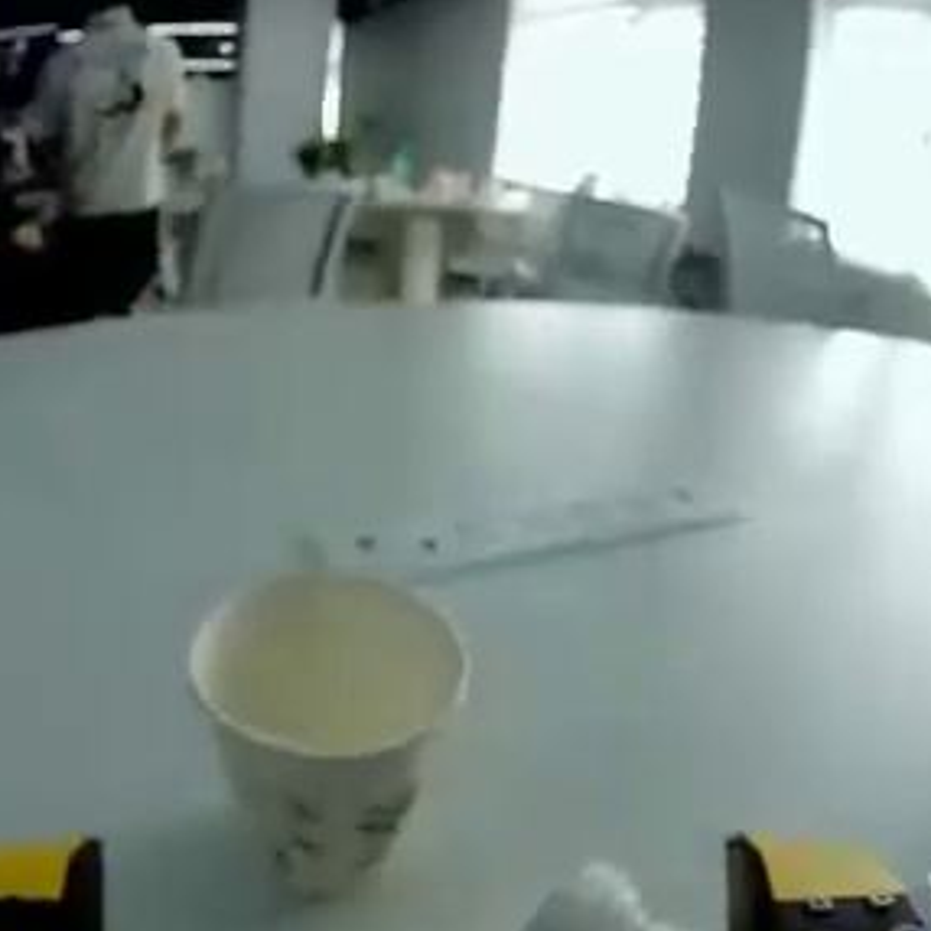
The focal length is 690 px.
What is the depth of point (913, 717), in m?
0.271
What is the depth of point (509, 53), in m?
3.483
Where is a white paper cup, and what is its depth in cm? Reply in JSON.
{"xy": [327, 675], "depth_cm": 19.3}
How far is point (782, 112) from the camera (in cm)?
205.3
